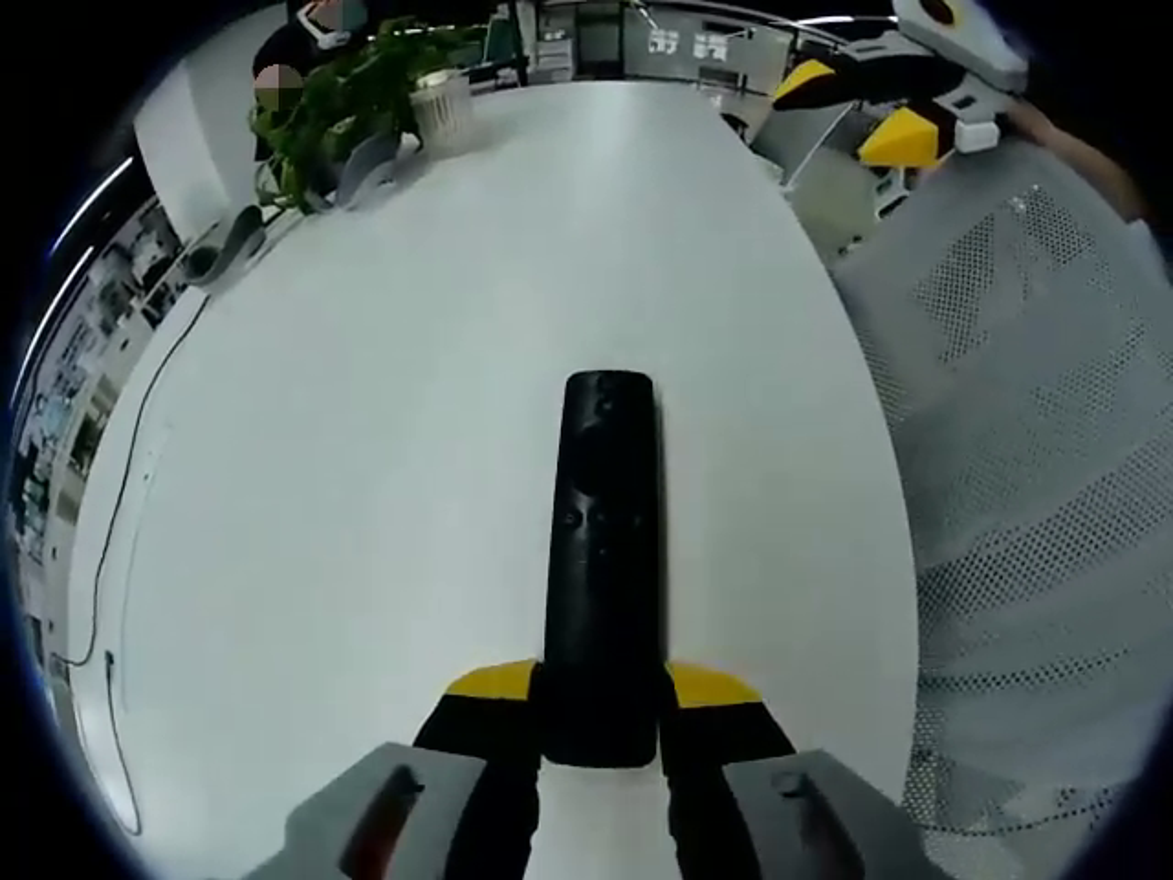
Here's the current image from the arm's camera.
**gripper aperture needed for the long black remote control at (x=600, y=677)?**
0.036 metres

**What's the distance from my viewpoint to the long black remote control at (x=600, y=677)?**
0.105 metres

